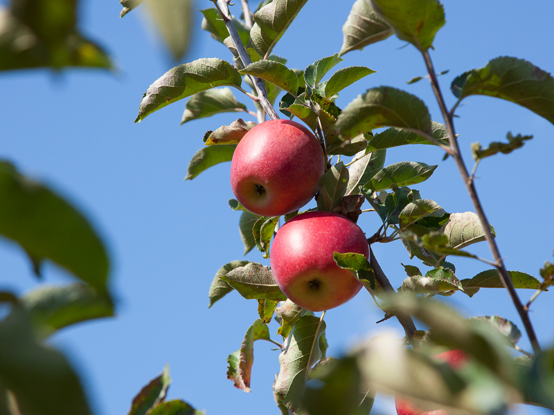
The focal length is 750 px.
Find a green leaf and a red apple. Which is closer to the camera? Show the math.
Green leaf: pixel (187, 84), depth ≈ 60.8 cm
Red apple: pixel (316, 259), depth ≈ 54.5 cm
Comparison: 54.5 < 60.8
Closer to the camera: red apple
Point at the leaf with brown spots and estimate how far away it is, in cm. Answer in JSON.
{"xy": [246, 356], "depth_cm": 66.1}
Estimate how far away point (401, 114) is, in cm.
46.0
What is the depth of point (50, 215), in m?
0.298
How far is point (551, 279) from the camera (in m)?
0.436
